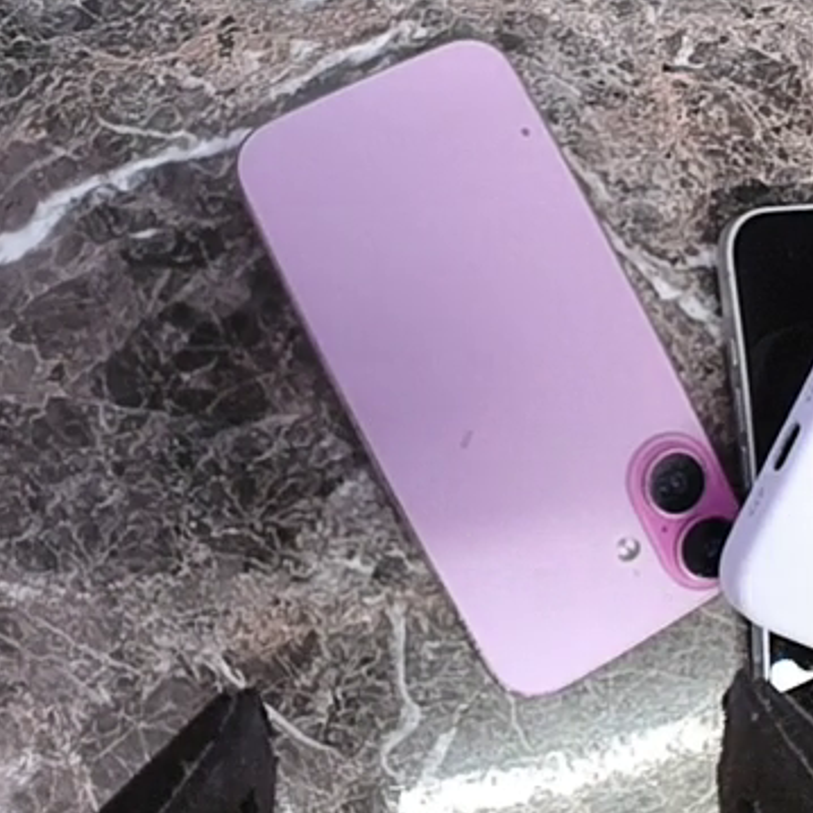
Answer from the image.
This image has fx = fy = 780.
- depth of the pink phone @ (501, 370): 0.170 m
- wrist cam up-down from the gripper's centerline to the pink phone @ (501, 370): up by 0.007 m
